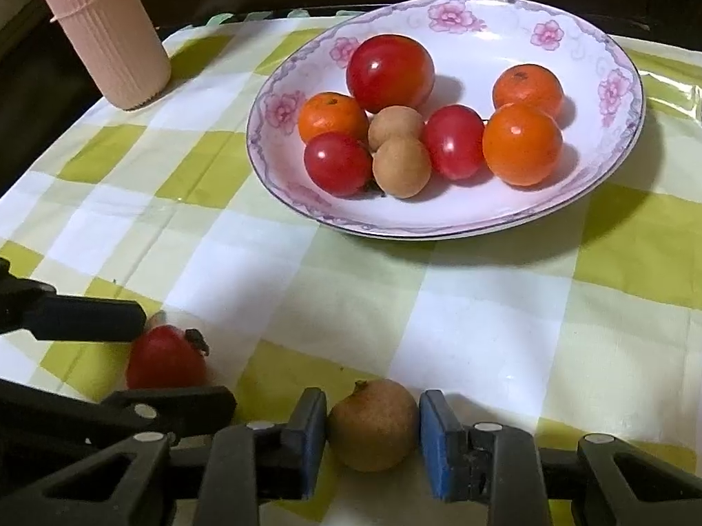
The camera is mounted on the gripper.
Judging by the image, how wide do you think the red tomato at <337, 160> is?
0.030m.
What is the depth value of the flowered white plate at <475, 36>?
0.268m.
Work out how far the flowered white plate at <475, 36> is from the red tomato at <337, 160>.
0.131m.
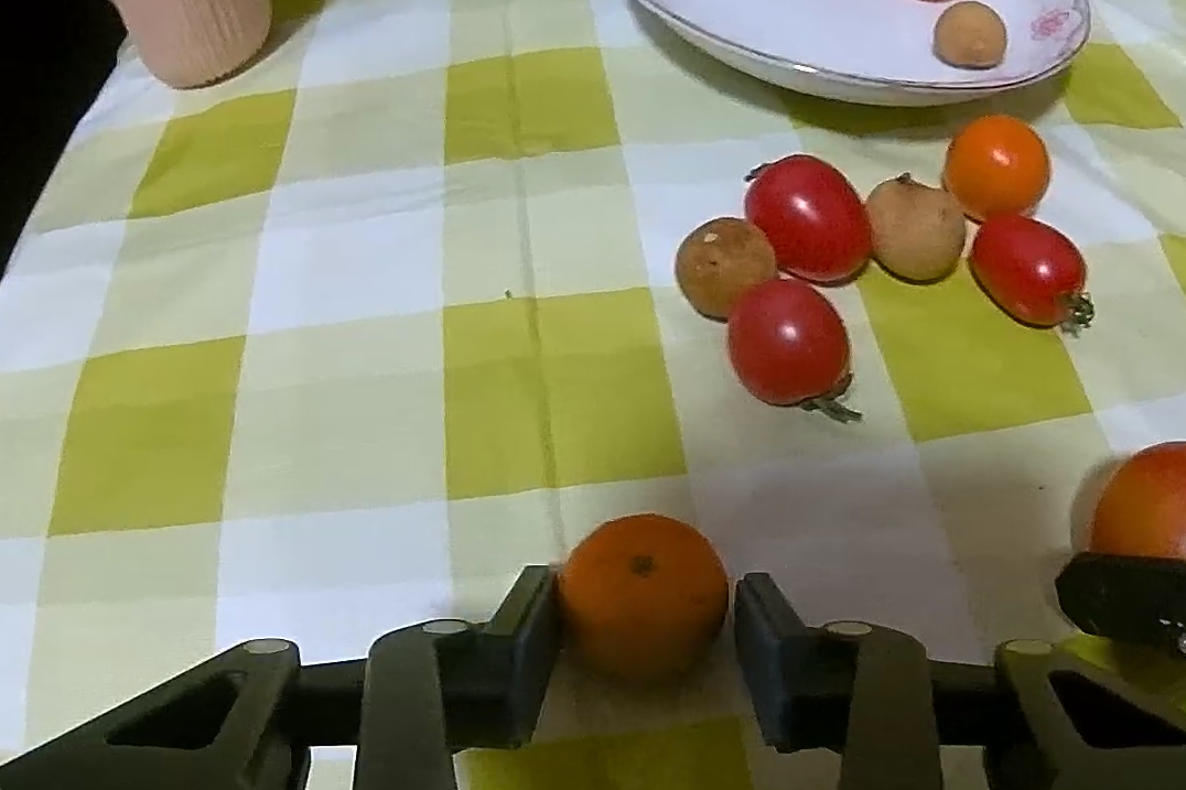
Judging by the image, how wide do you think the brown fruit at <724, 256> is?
0.025m.
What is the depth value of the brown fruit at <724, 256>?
0.198m.
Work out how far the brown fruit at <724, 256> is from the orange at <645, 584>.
0.090m.
